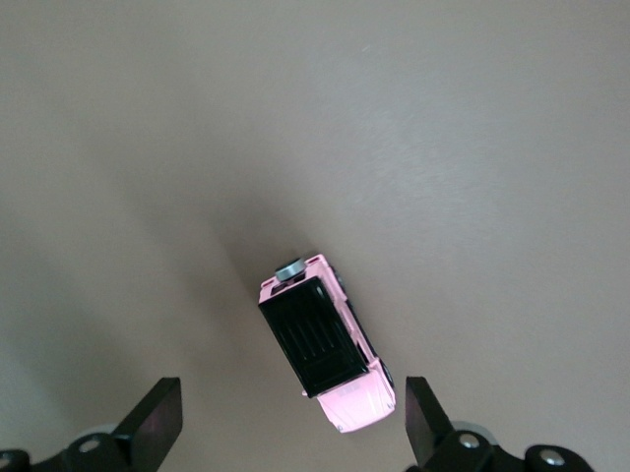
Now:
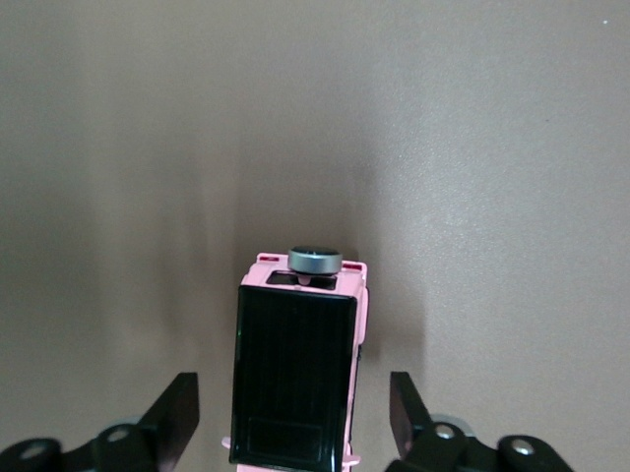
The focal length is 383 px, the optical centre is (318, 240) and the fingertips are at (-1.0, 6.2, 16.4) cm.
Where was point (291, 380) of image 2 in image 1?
[313, 336]
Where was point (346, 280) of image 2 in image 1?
[311, 269]
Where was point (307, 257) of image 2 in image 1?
[285, 269]
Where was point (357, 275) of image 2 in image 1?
[317, 263]
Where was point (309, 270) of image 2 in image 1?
[290, 276]
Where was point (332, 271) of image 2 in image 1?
[302, 269]
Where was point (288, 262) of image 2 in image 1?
[277, 278]
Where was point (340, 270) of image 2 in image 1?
[306, 266]
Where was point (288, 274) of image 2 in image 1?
[281, 285]
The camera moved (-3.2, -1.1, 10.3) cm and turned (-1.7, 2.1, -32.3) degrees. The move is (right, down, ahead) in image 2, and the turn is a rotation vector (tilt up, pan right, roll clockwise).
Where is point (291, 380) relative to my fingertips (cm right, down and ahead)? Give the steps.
In image 1: (313, 336)
Lens distortion: small
With the camera's turn undone = (313, 336) rotated by (1.7, -2.1, 32.3) degrees = (252, 304)
Parallax in y = 304 - 380 = -76 px
Pixels from centre = 304 - 240 = 64 px
Depth = (focal length · move down - pixels from centre · move ahead) / parallax = (383 · (-1.1) - 64 · 10.3) / (-76) = (-421.3 - 659.2) / (-76) = -1080.5 / (-76) = 14.2 cm
Right of the camera = (x - centre x) · depth / focal length = (291 - 318) · 14.2 / 383 = -1.0 cm
Down from the camera = (y - centre y) · depth / focal length = (380 - 240) · 14.2 / 383 = 5.2 cm
Offset = (right, down, depth) - fingertips = (-1.0, 5.2, 14.2) - (-1.0, 6.2, 16.4) = (0.0, -1.0, -2.2) cm
If I closed now, would that point be between the fingertips? maybe
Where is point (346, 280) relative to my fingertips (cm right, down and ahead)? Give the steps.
In image 1: (311, 269)
Lens distortion: small
With the camera's turn undone = (311, 269) rotated by (1.7, -2.1, 32.3) degrees = (286, 246)
Parallax in x = 286 - 346 = -60 px
Pixels from centre = 286 - 318 = -32 px
Depth = (focal length · move right - pixels from centre · move ahead) / parallax = (383 · (-3.2) - (-32) · 10.3) / (-60) = (-1225.6 - (-329.6)) / (-60) = -896 / (-60) = 14.9 cm
Right of the camera = (x - centre x) · depth / focal length = (346 - 318) · 14.9 / 383 = 1.1 cm
Down from the camera = (y - centre y) · depth / focal length = (280 - 240) · 14.9 / 383 = 1.6 cm
Offset = (right, down, depth) - fingertips = (1.1, 1.6, 14.9) - (-1.0, 6.2, 16.4) = (2.1, -4.6, -1.5) cm
If I closed now, would that point be between the fingertips? no
